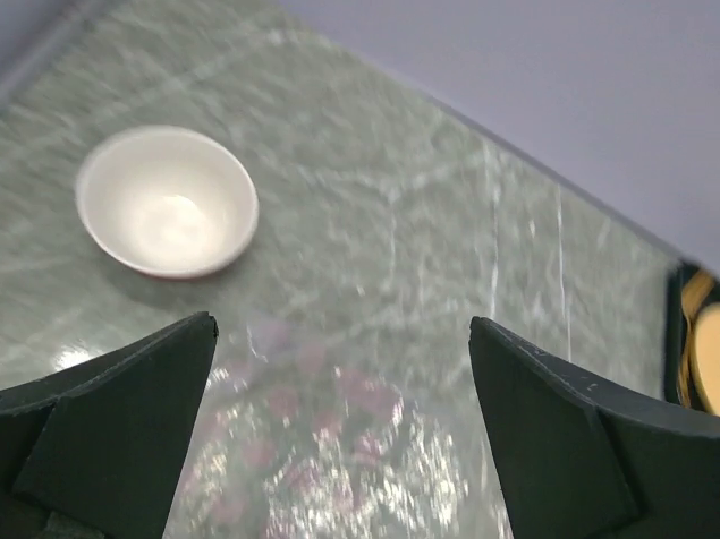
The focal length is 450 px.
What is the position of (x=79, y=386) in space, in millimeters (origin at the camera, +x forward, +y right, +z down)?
(84, -53, 22)

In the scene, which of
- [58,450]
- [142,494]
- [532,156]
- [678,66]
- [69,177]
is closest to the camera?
[58,450]

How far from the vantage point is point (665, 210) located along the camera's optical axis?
1.921 ft

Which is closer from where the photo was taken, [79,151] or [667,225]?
[79,151]

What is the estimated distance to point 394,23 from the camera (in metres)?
0.484

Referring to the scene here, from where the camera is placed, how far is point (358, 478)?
35.4 cm

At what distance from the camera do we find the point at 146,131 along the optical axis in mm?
321

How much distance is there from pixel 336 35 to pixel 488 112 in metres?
0.205

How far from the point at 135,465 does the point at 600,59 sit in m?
0.525

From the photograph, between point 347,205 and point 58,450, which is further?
point 347,205

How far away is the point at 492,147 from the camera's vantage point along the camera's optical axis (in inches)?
22.19

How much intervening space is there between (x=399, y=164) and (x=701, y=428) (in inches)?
17.74

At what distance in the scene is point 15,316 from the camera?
301 millimetres

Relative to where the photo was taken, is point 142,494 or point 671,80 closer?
point 142,494

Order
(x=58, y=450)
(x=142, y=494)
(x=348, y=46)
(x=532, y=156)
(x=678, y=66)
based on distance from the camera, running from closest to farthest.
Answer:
(x=58, y=450) → (x=142, y=494) → (x=678, y=66) → (x=348, y=46) → (x=532, y=156)

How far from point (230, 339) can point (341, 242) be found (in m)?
0.139

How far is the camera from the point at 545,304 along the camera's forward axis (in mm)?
505

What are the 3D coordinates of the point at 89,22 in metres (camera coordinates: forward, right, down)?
(0.402, -0.248, -0.227)

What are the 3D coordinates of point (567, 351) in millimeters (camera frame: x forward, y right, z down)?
(493, 232, 92)

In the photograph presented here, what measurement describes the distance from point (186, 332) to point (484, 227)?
433 millimetres

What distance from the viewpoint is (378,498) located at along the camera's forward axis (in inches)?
13.94

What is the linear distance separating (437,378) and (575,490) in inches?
13.60

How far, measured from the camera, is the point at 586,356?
0.502m
